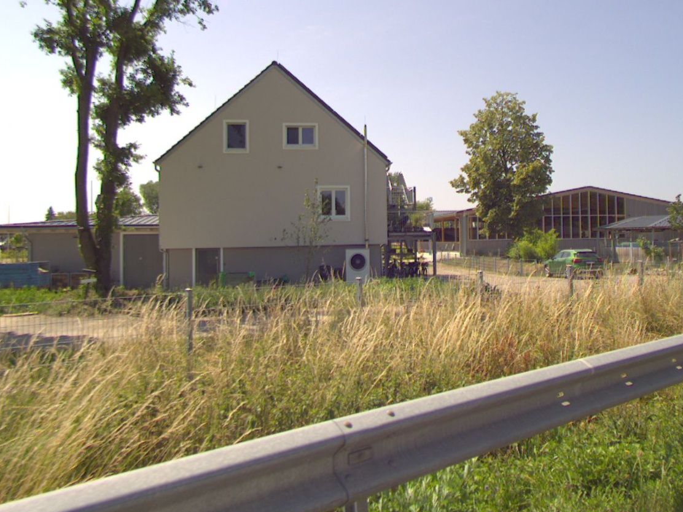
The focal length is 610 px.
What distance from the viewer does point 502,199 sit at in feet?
173

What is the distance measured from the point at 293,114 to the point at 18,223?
13.8 m

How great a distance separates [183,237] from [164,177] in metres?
2.88

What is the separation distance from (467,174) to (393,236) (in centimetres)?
2607

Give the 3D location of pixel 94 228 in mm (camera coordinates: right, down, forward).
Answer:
(-8937, -991, 22453)

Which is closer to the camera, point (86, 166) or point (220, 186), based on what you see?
point (86, 166)

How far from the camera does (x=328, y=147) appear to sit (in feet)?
96.2

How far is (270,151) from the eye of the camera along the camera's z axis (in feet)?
95.5

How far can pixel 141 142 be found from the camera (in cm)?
2351

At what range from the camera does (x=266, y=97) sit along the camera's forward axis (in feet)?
95.3

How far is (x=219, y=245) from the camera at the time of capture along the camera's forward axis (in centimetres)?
2909

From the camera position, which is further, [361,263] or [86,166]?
[361,263]

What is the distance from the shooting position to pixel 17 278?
2628 centimetres

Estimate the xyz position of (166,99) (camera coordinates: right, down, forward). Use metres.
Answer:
(-6.66, -5.75, 23.27)

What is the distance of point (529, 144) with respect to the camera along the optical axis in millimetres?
52567

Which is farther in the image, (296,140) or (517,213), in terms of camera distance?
(517,213)

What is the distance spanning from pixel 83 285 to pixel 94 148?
5.12 m

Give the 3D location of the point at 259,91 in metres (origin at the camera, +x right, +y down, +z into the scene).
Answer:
(-3.92, -7.60, 29.01)

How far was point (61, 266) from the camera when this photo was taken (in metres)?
29.8

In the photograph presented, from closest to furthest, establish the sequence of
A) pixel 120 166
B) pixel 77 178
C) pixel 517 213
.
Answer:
pixel 77 178 < pixel 120 166 < pixel 517 213

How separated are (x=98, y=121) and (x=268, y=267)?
402 inches

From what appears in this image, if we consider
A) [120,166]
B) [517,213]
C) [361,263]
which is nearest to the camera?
[120,166]

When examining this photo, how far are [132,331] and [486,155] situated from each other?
42219mm
